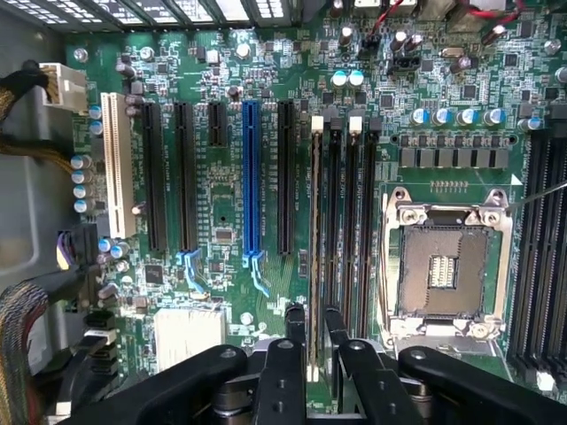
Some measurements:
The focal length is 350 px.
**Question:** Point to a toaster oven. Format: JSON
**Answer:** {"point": null}

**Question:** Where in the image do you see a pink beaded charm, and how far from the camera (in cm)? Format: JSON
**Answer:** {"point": null, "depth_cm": null}

